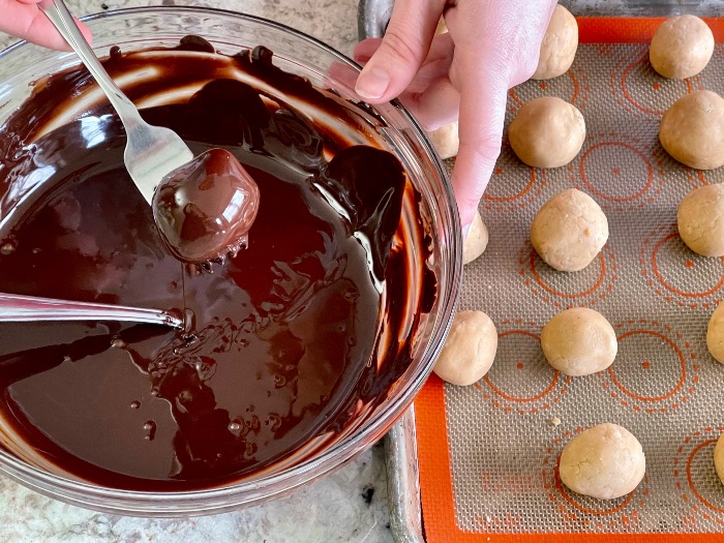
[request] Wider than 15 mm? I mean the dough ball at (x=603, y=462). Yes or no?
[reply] Yes
